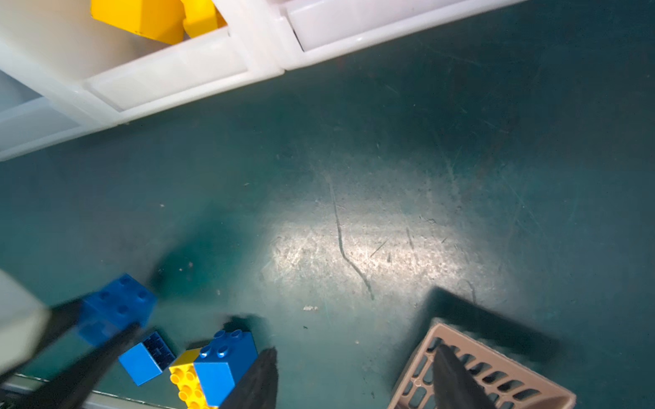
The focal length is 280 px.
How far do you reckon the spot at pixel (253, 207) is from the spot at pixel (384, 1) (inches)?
5.7 inches
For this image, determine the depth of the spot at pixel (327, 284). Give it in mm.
207 millimeters
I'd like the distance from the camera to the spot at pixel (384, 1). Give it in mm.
123 millimeters
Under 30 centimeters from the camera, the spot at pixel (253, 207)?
Yes
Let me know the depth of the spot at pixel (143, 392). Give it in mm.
296 millimeters
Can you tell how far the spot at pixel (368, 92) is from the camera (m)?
0.168 meters
